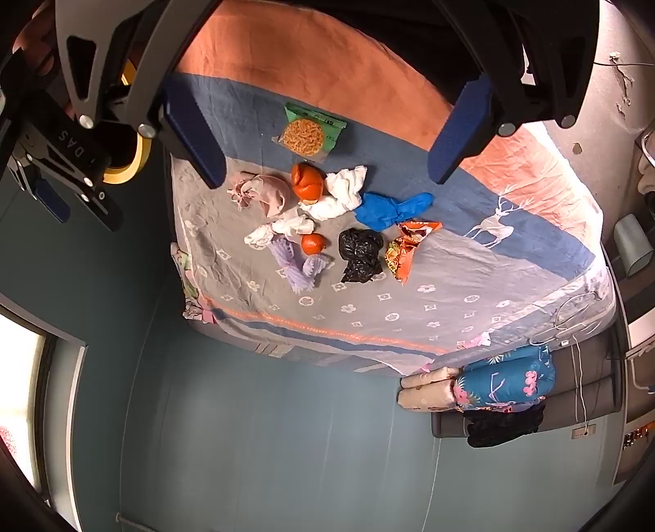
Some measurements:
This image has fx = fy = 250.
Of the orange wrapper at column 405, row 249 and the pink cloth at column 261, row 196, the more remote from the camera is the orange wrapper.
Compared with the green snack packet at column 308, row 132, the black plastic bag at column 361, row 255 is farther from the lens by 7.3 in.
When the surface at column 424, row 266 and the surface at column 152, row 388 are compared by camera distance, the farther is the surface at column 152, row 388.
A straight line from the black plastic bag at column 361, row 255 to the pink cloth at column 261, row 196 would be 8.1 in long.
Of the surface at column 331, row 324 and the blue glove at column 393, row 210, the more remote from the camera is the surface at column 331, row 324.
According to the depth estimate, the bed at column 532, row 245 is 16.1 in from the camera.
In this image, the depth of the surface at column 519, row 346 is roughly 42.4 in.
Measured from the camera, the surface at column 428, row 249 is 19.3 in away.
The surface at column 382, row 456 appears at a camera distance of 63.1 in.
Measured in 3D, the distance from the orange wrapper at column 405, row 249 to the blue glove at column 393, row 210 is 3.3 in.
